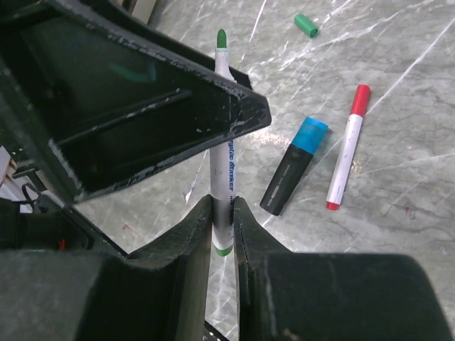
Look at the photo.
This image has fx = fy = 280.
**Question:** Planning a pinch grasp: is the blue cap near (310, 134) narrower than the 46 millimeters finger gap?
[a] Yes [b] No
**Answer:** [a]

**Question:** How far from the camera would you say the blue cap near (310, 134) is?
[a] 132 millimeters [b] 276 millimeters
**Answer:** [b]

